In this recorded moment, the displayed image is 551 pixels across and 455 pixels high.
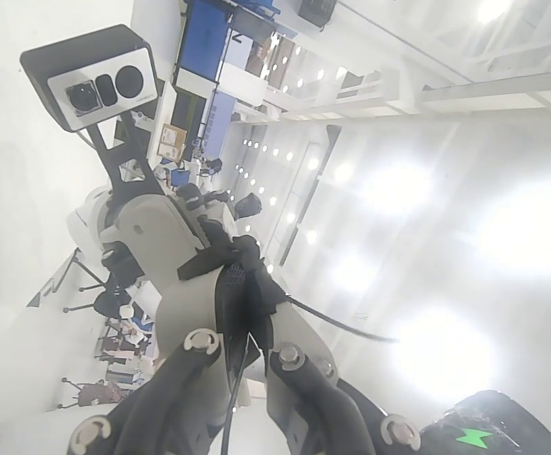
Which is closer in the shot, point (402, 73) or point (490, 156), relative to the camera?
point (490, 156)

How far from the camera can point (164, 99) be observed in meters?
2.027

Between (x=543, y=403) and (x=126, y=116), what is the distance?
13.073ft

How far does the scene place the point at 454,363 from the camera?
3.505 metres

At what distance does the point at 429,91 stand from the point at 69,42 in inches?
214.40

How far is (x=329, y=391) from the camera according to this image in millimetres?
80

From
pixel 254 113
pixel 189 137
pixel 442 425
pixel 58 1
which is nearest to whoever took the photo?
pixel 58 1

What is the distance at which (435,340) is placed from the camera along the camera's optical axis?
376.4 centimetres

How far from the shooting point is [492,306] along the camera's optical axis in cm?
336.5

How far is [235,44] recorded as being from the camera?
5.823 meters

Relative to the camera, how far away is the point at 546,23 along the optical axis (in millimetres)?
3802

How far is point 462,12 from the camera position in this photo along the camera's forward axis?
4635mm

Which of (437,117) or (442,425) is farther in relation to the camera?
(437,117)

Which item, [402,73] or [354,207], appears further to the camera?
[354,207]

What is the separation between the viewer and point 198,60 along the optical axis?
18.185ft

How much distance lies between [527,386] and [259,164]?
5.990 metres

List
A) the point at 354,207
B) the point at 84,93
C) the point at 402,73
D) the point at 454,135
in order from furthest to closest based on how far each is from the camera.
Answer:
the point at 354,207
the point at 402,73
the point at 454,135
the point at 84,93

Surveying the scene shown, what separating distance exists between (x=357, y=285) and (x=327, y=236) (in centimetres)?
125.3

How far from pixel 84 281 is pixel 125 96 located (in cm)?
395.7

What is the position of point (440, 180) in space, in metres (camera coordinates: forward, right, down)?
(4.361, 2.124, -0.542)

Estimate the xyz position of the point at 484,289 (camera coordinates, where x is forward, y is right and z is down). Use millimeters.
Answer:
(3498, 2276, 727)

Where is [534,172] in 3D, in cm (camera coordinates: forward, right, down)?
(349.1, 261.4, -49.9)

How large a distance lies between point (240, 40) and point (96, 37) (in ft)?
20.837
